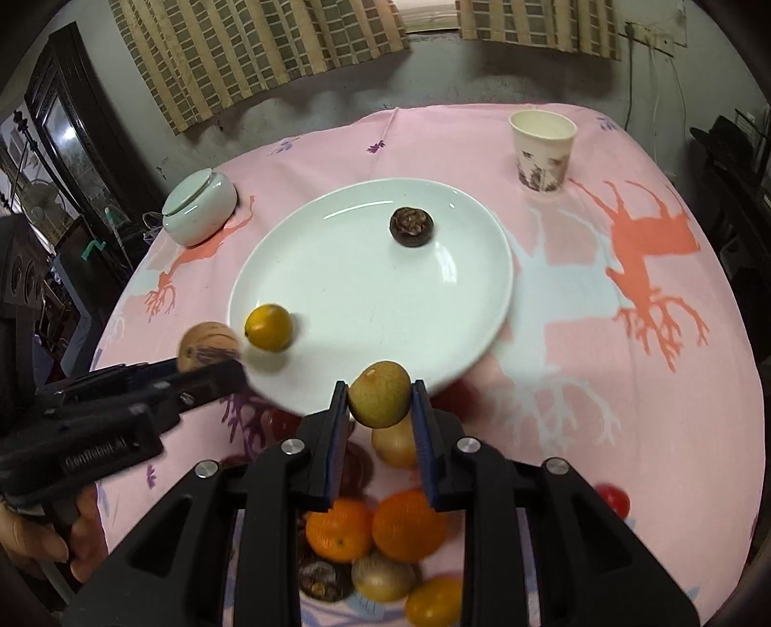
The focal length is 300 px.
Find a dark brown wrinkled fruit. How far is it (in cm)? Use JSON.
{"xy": [411, 225], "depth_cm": 26.4}
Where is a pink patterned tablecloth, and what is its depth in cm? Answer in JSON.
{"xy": [603, 337], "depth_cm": 18.3}
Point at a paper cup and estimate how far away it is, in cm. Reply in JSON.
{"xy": [543, 150], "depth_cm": 21.9}
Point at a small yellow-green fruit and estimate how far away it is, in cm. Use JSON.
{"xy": [379, 394], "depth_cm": 10.8}
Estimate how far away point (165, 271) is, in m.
0.40
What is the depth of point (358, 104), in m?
0.80
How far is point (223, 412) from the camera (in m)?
0.24
